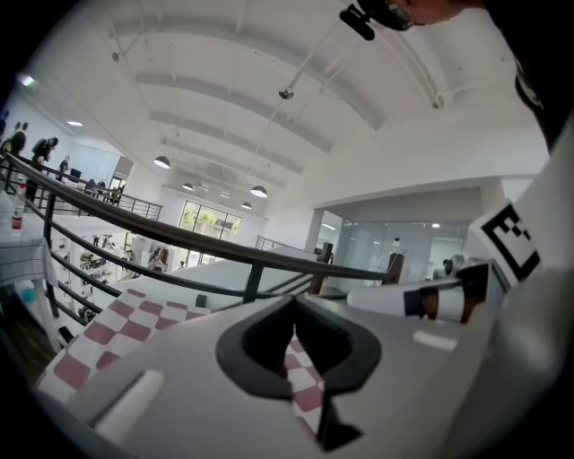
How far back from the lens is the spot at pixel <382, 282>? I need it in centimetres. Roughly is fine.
125
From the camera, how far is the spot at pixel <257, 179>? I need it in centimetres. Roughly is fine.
499
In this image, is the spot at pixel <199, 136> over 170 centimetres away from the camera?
Yes.
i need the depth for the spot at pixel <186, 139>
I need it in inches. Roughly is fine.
129
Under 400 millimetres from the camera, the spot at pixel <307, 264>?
No.
